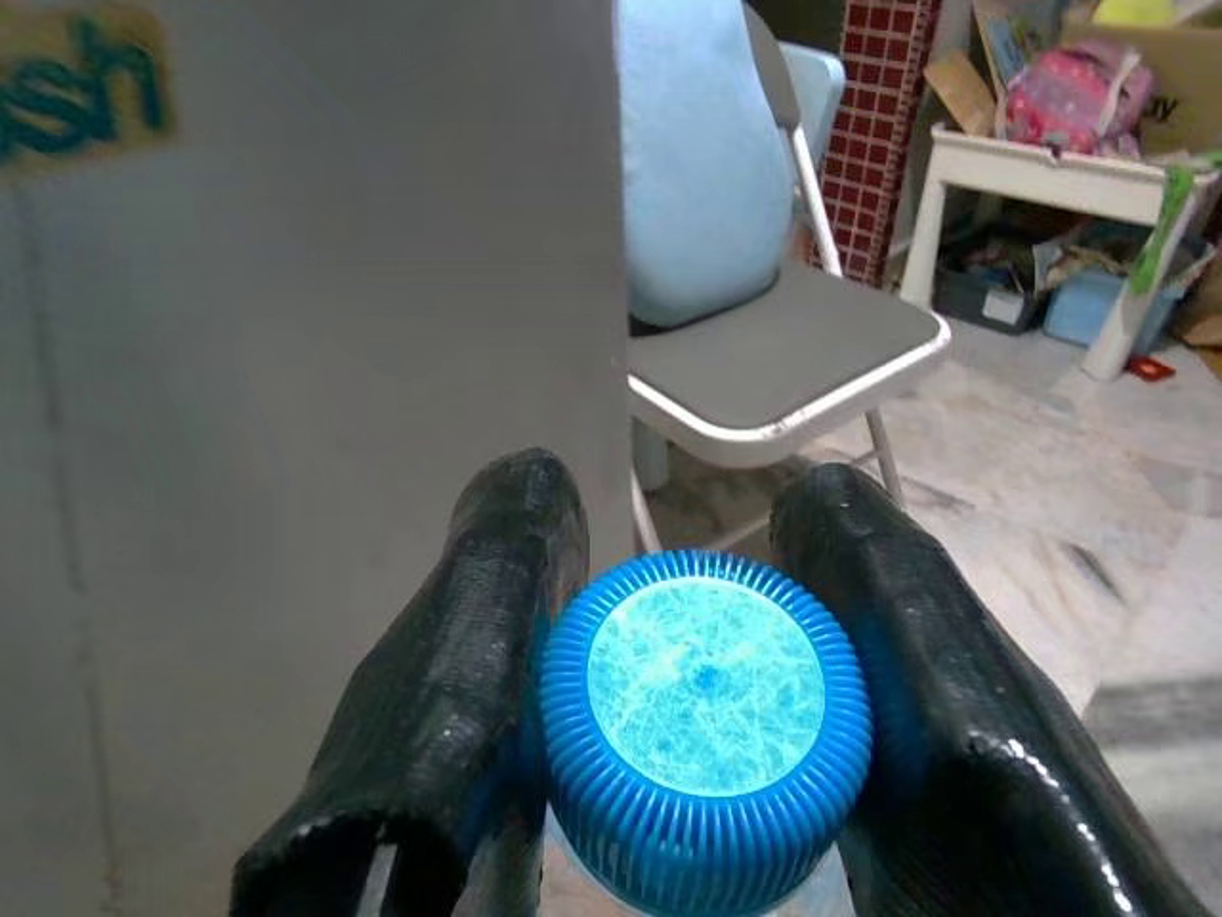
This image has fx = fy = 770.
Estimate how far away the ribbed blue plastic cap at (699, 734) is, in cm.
6.7
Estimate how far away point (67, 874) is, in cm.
38.3
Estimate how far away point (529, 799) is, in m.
0.063
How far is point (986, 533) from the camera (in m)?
1.229
